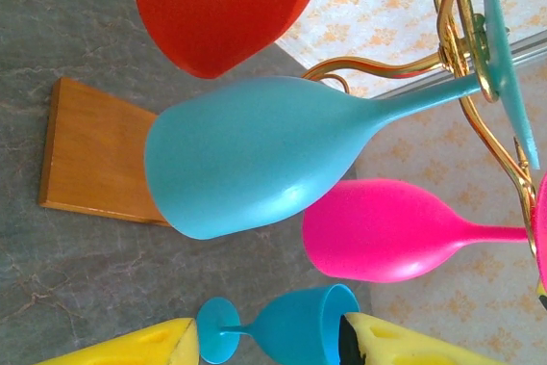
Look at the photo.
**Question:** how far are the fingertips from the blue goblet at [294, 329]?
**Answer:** Approx. 26.5 centimetres.

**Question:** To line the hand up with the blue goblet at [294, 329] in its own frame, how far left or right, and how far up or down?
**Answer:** 2.2 centimetres right, 18.8 centimetres down.

